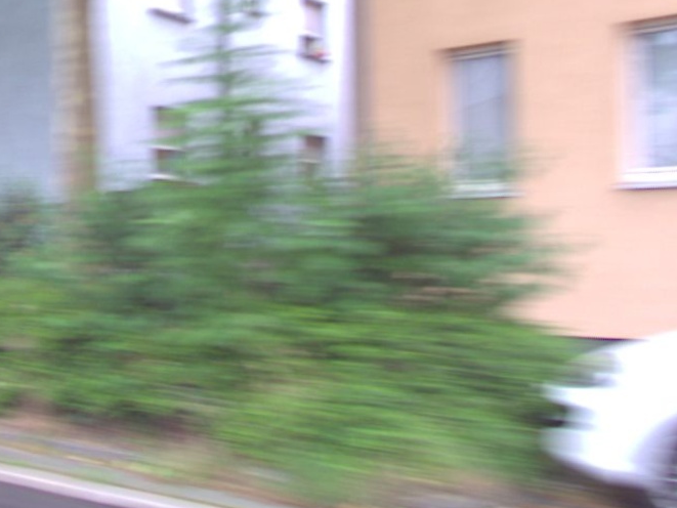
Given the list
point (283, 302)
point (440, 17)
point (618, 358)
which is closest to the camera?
point (618, 358)

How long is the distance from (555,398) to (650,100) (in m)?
5.64

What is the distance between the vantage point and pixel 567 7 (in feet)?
37.0

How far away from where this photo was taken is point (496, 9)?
11.6m

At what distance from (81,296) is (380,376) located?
2035 mm

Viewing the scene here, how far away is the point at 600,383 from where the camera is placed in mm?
6522

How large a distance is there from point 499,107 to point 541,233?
562 centimetres

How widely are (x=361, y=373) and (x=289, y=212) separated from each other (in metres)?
1.11

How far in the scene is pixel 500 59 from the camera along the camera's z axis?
38.9 ft

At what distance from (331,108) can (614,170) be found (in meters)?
10.3

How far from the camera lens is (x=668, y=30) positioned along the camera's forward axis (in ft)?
36.7

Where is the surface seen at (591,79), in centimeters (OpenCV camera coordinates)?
(244, -172, 1117)

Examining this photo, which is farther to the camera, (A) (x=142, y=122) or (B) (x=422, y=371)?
(A) (x=142, y=122)

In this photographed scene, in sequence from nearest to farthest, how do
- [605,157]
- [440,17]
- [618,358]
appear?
[618,358]
[605,157]
[440,17]

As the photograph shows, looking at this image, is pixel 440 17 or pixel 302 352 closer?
pixel 302 352

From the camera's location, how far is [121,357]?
20.7 feet

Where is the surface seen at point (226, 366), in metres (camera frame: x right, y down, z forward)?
(-0.66, 0.64, 6.02)

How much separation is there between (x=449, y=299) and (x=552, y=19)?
5246 millimetres

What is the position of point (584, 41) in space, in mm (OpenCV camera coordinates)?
(2384, -2095, 11188)

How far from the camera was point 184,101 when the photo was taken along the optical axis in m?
6.59

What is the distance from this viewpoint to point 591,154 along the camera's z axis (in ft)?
36.5

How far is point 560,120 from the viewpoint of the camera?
11.3 meters
